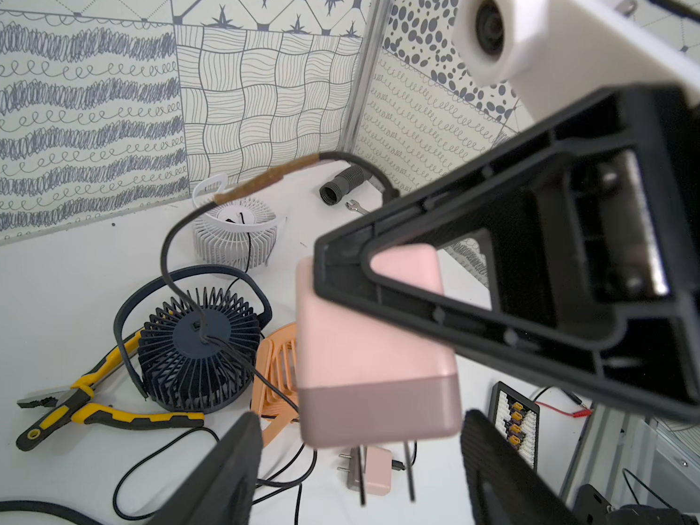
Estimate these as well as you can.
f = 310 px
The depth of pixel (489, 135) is 56.6cm.
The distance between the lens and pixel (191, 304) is 38.0cm.
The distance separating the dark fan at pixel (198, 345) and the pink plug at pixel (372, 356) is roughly 33.6cm.
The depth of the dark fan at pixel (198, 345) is 36.1cm.
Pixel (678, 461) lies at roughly 48.9cm from the camera.
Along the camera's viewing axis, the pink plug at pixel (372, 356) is 8.0cm out.
